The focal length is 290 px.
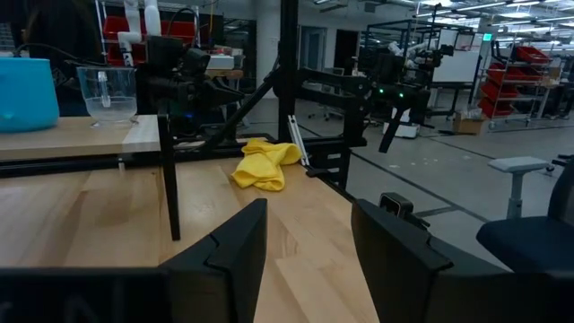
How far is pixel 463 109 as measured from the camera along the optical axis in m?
4.18

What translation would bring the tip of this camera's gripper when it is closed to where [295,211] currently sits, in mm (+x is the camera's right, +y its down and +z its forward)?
(1, 60, 382)

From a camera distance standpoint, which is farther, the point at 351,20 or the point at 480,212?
the point at 351,20

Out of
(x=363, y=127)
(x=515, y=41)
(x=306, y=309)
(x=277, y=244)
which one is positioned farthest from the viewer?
(x=515, y=41)

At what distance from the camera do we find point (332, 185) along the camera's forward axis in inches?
23.79

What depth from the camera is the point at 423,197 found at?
2.21 m

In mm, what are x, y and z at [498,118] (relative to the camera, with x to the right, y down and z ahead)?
(3195, -695, 4395)

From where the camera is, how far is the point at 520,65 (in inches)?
169.10

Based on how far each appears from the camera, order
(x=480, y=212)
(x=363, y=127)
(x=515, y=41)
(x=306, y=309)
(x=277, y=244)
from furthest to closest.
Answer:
(x=515, y=41) → (x=480, y=212) → (x=363, y=127) → (x=277, y=244) → (x=306, y=309)

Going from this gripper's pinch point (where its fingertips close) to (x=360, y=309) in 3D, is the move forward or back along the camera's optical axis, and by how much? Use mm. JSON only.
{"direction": "forward", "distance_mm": 189}

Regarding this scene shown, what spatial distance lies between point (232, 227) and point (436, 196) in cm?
247.4

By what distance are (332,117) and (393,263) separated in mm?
4459

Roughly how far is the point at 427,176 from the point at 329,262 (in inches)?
101.18

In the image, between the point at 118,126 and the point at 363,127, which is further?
the point at 363,127

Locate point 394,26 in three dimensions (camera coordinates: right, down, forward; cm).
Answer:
(170.0, -223.2, 467.0)

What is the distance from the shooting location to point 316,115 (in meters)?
4.52

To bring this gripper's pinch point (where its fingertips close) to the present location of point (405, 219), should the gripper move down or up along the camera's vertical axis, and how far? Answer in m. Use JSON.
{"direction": "down", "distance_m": 0.061}

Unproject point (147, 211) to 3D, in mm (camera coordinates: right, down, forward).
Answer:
(-240, 80, 491)

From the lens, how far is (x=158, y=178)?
62.8cm

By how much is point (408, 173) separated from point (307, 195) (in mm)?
2384

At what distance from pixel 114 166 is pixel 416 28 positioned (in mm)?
5011

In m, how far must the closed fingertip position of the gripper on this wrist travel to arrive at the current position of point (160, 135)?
0.32

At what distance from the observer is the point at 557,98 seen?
460.8 centimetres

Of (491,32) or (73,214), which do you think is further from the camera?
(491,32)

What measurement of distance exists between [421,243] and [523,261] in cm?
127.4

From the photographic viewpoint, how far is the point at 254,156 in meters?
0.67

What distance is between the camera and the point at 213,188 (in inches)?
22.82
